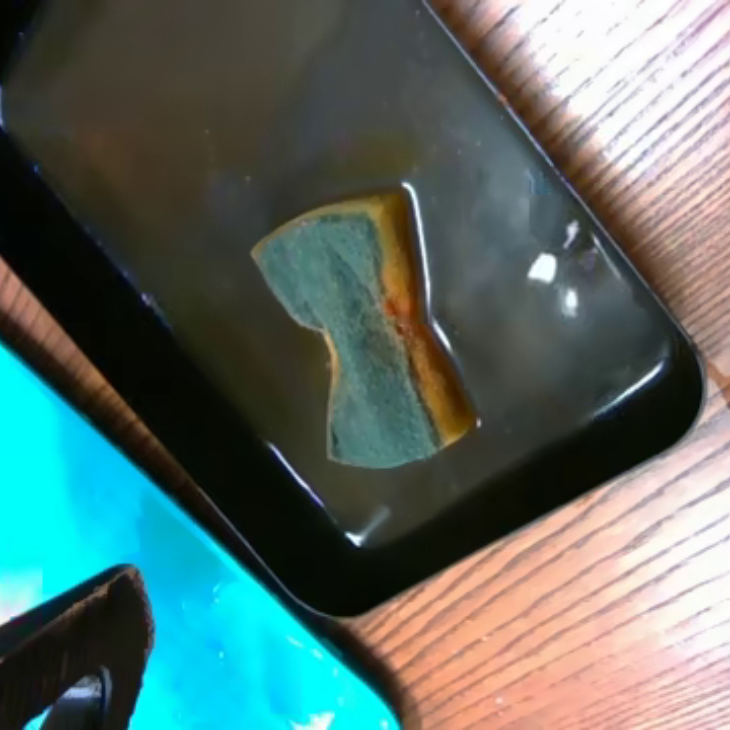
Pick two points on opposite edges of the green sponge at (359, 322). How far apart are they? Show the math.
True span ~ 9.2 cm
Endpoints: (322, 208), (405, 462)
Span in the image = sqrt((405 - 322)**2 + (462 - 208)**2) = 267 px
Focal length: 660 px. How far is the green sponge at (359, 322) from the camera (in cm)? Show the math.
Depth = focal length * true span / span in the image = 660 * 9.2 / 267 = 22.7 cm
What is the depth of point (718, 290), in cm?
21.2
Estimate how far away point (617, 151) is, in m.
0.208
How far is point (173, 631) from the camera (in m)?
0.360
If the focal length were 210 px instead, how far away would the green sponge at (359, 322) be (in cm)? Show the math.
Depth = focal length * true span / span in the image = 210 * 9.2 / 267 = 7.2 cm
